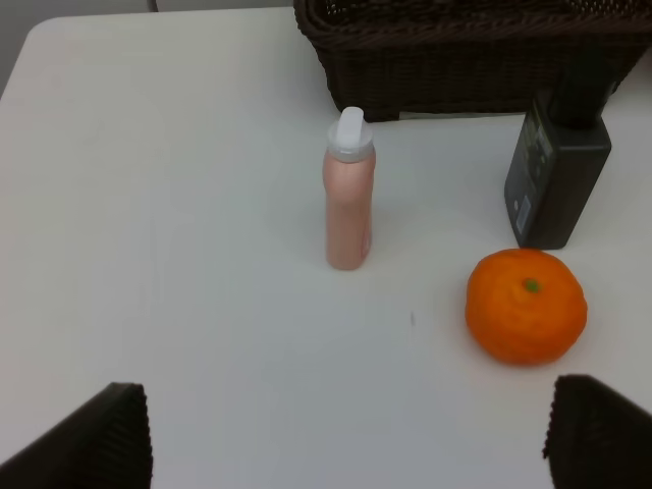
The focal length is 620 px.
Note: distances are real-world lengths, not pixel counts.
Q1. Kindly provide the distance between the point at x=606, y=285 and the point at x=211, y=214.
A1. 0.285 m

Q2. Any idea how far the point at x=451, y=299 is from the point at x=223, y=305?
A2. 0.154 m

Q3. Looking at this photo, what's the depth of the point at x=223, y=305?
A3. 0.417 m

